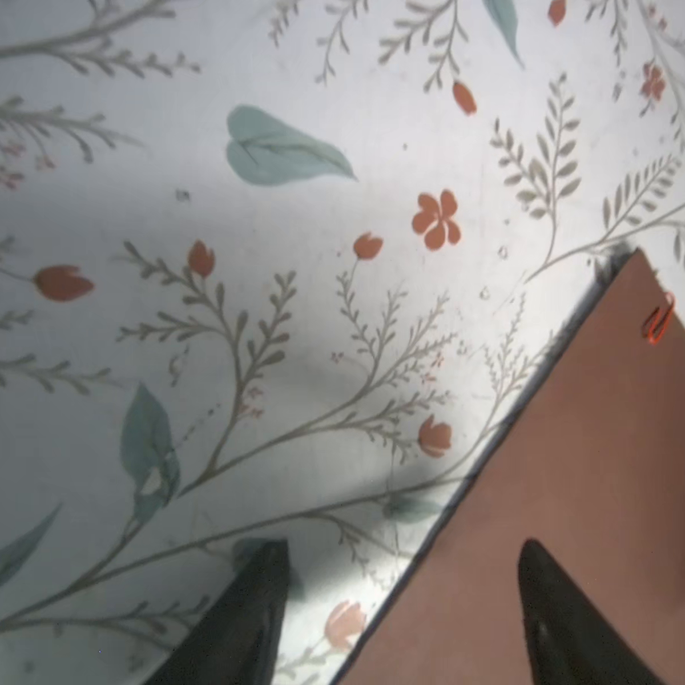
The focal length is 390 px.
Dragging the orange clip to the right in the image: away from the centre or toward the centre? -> away from the centre
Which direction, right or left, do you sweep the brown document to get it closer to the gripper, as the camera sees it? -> left
